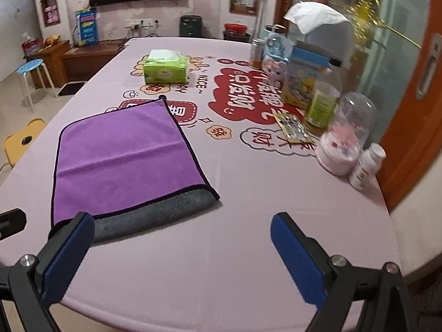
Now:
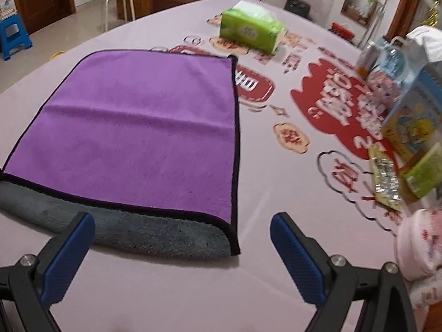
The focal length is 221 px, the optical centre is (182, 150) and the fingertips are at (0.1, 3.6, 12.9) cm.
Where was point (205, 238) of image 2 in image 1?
[199, 197]
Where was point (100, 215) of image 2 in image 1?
[141, 211]
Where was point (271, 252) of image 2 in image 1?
[236, 191]
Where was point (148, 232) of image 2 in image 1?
[170, 207]
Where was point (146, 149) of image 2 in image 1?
[142, 171]
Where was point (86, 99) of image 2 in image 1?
[84, 159]
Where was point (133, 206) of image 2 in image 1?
[155, 199]
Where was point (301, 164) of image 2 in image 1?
[231, 143]
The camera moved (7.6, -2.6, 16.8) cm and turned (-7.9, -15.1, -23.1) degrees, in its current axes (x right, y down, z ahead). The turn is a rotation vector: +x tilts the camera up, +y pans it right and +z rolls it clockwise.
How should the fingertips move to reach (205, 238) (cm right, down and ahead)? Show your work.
Match in image 1: (199, 197)
Lens distortion: too large to triangulate
Estimated depth ≈ 18.3 cm
Right of the camera ≈ 2.0 cm
Down from the camera ≈ 7.7 cm
Offset = (right, down, depth) − fingertips = (2.0, 7.7, 18.3) − (0.1, 3.6, 12.9) = (1.9, 4.1, 5.4) cm
Between the fingers? no
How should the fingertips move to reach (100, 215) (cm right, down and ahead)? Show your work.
Match in image 1: (141, 211)
Lens distortion: small
Without the rotation = (141, 211) rotated by (7.9, 15.1, 23.1) degrees = (185, 170)
Disparity in x = 185 − 100 = 85 px
Pixels from centre = 185 − 182 = 3 px
Depth = (focal length × move right − pixels from centre × move ahead) / disparity = (221 × 7.6 − 3 × 16.8) / 85 = (1679.6 − 50.4) / 85 = 1629.2 / 85 = 19.2 cm
Right of the camera ≈ -7.7 cm
Down from the camera ≈ 6.1 cm
Offset = (right, down, depth) − fingertips = (-7.7, 6.1, 19.2) − (0.1, 3.6, 12.9) = (-7.8, 2.5, 6.3) cm
Between the fingers? no
